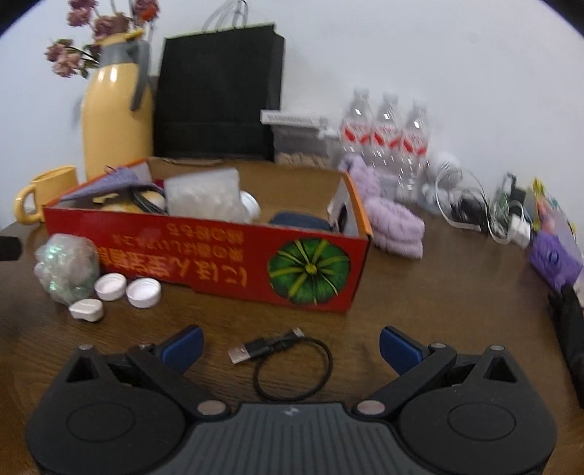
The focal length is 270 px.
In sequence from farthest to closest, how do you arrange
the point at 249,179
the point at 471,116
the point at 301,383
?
the point at 471,116, the point at 249,179, the point at 301,383

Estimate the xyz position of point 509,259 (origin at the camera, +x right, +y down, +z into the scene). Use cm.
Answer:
(38.2, -0.8, 36.5)

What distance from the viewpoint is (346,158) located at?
0.396 meters

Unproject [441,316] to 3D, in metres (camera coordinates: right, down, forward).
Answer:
(0.139, 0.049, 0.223)

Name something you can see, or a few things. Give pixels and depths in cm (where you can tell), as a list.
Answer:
- desk (438, 292): 25.8 cm
- cable (288, 365)
- box (226, 255): 19.5 cm

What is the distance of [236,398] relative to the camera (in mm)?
142

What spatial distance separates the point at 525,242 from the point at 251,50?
0.669 meters

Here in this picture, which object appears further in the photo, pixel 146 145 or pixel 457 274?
pixel 146 145

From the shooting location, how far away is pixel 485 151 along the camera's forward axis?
18.80 inches

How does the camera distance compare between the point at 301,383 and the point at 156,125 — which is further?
the point at 156,125

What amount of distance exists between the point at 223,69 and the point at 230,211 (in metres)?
0.374

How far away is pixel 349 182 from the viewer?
31.3cm

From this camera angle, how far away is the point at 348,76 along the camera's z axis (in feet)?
1.516

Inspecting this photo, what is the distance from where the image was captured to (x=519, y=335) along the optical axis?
0.200 meters

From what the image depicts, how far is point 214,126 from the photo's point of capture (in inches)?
17.87

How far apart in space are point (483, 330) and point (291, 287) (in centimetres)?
19.0

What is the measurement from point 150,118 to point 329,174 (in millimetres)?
336

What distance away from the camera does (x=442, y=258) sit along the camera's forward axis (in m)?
0.327
